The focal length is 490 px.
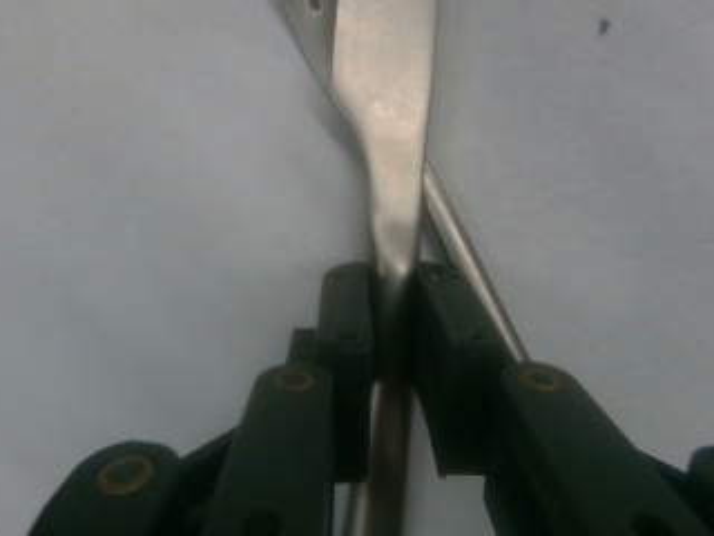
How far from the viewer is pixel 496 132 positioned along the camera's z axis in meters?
0.107

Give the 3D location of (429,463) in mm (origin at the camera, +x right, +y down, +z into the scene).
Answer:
(14, 38, 95)

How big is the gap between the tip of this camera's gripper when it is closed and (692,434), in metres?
0.078

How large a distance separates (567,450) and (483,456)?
0.021 meters

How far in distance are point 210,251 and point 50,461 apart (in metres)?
0.063

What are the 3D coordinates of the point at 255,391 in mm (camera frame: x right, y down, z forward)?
(-13, 16, 64)

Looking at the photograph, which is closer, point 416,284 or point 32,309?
point 416,284

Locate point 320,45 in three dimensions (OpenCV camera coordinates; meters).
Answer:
(-0.007, -0.045, 0.097)

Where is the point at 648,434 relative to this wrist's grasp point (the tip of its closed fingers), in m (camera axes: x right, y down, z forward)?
(0.061, 0.032, 0.000)

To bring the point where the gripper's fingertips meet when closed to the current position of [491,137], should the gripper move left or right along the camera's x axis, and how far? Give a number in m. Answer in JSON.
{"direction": "right", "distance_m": 0.023}

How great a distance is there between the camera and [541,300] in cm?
11.0

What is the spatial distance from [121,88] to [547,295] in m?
0.105

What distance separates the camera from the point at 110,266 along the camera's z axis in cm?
10.8

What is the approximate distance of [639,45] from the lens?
0.106 meters

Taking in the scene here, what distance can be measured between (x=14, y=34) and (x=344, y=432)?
0.110 metres

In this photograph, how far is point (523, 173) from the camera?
4.25 inches

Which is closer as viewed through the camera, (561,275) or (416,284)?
(416,284)

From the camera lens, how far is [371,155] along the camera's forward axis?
0.279 feet

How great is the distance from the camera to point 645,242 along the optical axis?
0.110 metres

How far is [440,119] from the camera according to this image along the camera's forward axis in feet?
0.351

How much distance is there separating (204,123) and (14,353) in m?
0.069

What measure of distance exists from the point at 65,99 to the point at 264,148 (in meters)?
0.045

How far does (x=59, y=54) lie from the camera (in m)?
0.104

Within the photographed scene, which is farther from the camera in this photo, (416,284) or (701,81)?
(701,81)

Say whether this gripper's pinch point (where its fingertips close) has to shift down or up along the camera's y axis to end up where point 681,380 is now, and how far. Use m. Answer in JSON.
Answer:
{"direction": "down", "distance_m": 0.019}
